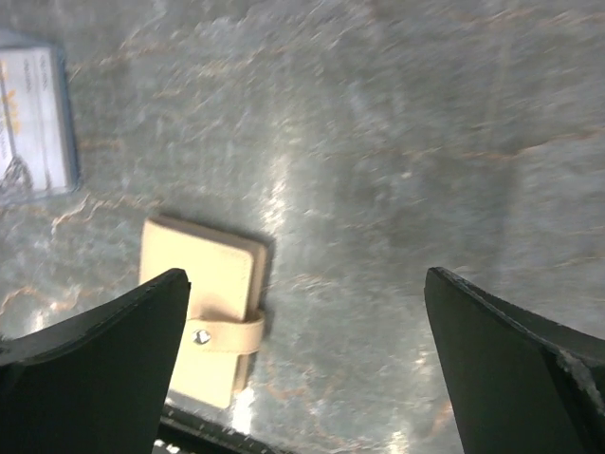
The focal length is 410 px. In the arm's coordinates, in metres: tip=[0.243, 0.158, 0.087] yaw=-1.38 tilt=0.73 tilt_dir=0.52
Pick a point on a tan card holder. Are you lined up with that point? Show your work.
Tan card holder: pixel (221, 258)
Going straight down, the gripper lands at: (349, 232)
Offset right in the picture ≈ -0.069 m
Offset up in the picture ≈ -0.015 m
Picture right, in the arm's axes = (cos(yaw), sin(yaw)) = (cos(-1.38), sin(-1.38)) = (0.190, -0.982)
Picture up, in the arm's axes = (-sin(yaw), cos(yaw)) = (0.982, 0.190)
Move = offset right * picture right + offset up * picture up = -0.069 * (0.190, -0.982) + (-0.015) * (0.982, 0.190) = (-0.028, 0.065) m
Target = tip + move = (0.243, 0.158) + (-0.028, 0.065) = (0.215, 0.223) m
Length of the move = sqrt((-0.028)^2 + 0.065^2) = 0.071 m
Lined up (within 0.02 m)? 0.071 >= 0.02, so no
